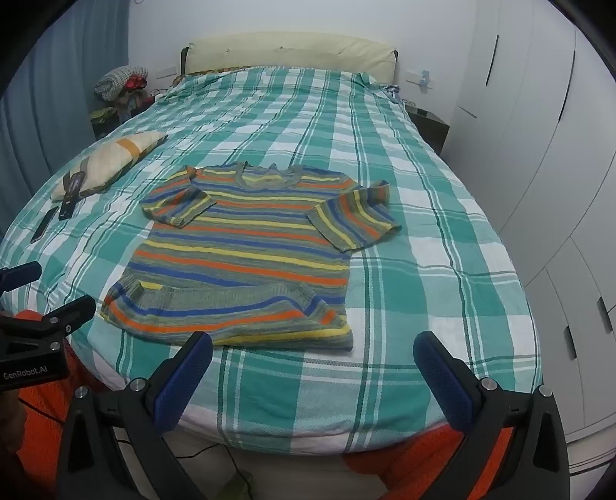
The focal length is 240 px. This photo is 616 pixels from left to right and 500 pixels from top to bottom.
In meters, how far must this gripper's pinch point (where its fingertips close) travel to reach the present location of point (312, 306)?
0.195

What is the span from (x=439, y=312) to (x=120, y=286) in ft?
1.704

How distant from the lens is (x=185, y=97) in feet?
3.848

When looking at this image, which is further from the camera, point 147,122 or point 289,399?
point 147,122

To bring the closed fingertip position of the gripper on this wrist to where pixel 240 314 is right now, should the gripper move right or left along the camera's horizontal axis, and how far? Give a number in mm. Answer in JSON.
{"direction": "left", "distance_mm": 95}

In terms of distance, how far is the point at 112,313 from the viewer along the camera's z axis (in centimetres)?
27.6

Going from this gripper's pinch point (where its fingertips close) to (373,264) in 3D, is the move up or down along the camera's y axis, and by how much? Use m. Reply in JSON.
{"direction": "up", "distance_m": 0.042}

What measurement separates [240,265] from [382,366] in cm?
25.3

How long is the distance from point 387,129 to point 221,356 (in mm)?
1048

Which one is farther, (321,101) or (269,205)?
(321,101)

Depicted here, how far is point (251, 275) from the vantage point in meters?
0.344

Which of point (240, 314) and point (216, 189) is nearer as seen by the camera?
point (240, 314)

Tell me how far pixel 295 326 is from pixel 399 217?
12.63 inches

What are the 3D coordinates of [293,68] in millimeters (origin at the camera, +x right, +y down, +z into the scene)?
(-119, -1361, 1193)

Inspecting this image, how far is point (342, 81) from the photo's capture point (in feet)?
3.992

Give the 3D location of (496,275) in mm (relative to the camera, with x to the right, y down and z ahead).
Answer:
(380, 16, 378)

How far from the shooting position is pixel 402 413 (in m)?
0.260

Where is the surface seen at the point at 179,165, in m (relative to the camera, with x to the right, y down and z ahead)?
(-0.367, -0.285, 0.546)

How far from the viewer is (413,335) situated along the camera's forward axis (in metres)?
0.309

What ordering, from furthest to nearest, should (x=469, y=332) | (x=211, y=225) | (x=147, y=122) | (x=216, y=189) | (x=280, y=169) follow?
1. (x=147, y=122)
2. (x=280, y=169)
3. (x=216, y=189)
4. (x=211, y=225)
5. (x=469, y=332)

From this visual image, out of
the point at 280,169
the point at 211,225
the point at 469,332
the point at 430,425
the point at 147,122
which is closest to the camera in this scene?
the point at 430,425

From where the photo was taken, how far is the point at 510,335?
300 mm

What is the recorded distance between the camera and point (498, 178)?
3.531 ft

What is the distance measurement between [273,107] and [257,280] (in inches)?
42.38

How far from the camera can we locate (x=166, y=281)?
31.5 centimetres

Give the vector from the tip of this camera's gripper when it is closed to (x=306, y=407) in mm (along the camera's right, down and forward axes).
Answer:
(-8, 142, 136)

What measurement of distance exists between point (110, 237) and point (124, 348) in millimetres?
240
